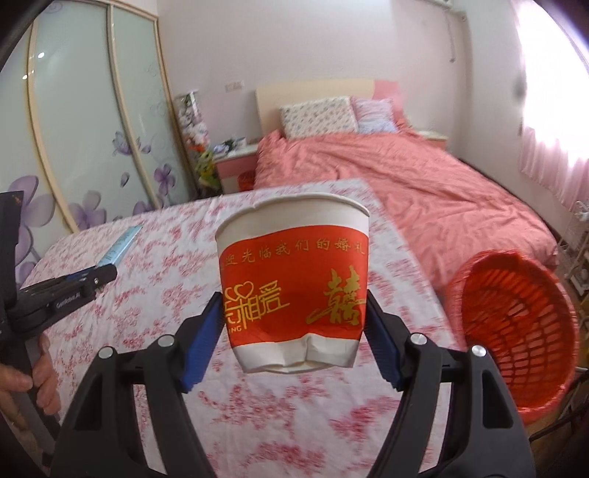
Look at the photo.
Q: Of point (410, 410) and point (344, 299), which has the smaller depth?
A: point (410, 410)
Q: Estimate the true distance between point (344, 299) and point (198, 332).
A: roughly 6.1 centimeters
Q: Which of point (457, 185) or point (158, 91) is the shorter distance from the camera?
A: point (457, 185)
